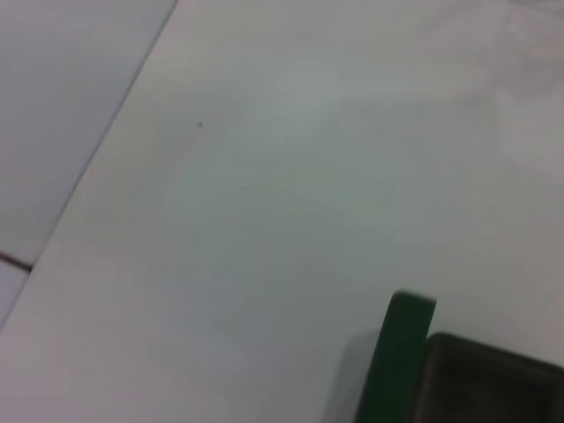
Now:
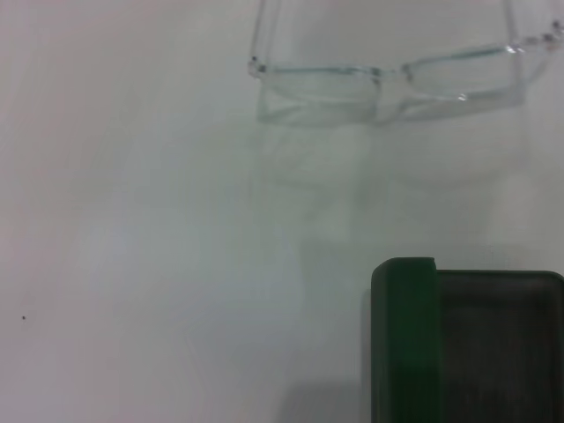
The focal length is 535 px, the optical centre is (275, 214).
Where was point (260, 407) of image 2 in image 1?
[447, 249]
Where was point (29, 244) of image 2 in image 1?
[222, 69]
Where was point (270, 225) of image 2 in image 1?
[493, 96]
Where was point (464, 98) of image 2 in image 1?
out of view
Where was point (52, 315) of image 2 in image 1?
[231, 132]
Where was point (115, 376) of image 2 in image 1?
[288, 196]
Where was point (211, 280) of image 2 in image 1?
[414, 132]
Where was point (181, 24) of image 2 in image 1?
out of view
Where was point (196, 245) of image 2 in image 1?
[404, 100]
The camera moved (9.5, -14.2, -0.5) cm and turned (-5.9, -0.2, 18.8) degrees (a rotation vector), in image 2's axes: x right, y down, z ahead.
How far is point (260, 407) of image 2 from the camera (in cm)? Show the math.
In image 1: (447, 249)
Lens distortion: small
Without the rotation = (447, 249) rotated by (5.9, 0.2, -18.8) degrees = (443, 137)
Shift in y = 137 - 407 = -270 px
Pixels from centre = 137 - 214 = -77 px
Depth = (focal length × move down - pixels from centre × move ahead) / shift = (535 × (-14.2) - (-77) × (-0.5)) / (-270) = (-7597 - 38.5) / (-270) = -7635.5 / (-270) = 28.3 cm
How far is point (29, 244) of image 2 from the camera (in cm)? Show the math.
In image 1: (222, 69)
Lens distortion: small
Without the rotation = (222, 69) rotated by (5.9, 0.2, -18.8) degrees = (168, 35)
Shift in y = 35 - 244 = -209 px
Pixels from centre = 35 - 214 = -179 px
Depth = (focal length × move down - pixels from centre × move ahead) / shift = (535 × (-14.2) - (-179) × (-0.5)) / (-209) = (-7597 - 89.5) / (-209) = -7686.5 / (-209) = 36.8 cm
